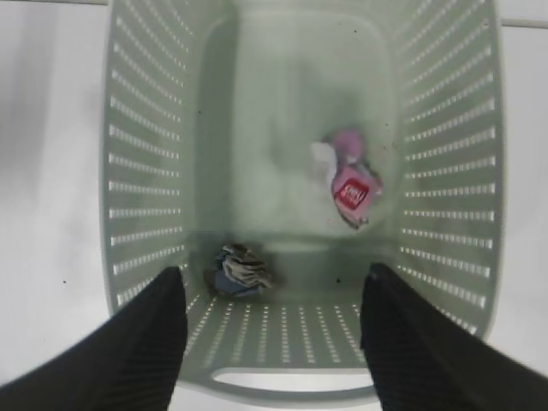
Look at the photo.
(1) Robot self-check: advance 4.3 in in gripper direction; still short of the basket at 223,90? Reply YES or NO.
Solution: YES
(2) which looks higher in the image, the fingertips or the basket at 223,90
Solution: In the image, the basket at 223,90 appears higher than the fingertips.
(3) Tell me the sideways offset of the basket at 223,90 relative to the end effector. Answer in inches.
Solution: My estimate is 1.0 in left.
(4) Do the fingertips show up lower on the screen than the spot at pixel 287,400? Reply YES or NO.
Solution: NO.
